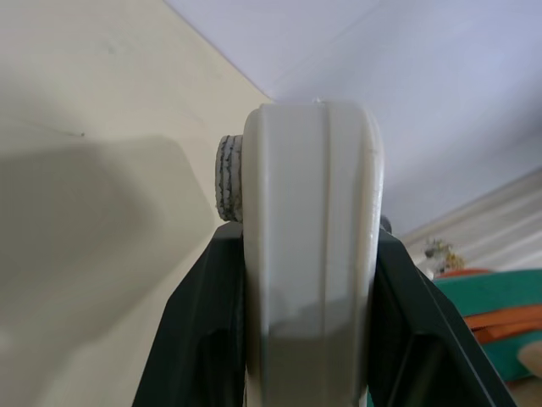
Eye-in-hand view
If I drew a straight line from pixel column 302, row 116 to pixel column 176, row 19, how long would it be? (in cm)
43.1

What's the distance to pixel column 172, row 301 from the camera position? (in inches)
2.4

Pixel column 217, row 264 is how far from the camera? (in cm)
6.8

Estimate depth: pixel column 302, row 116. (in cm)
6.7

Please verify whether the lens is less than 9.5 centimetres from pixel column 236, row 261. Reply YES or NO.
YES

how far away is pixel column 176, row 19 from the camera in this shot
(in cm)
41.7

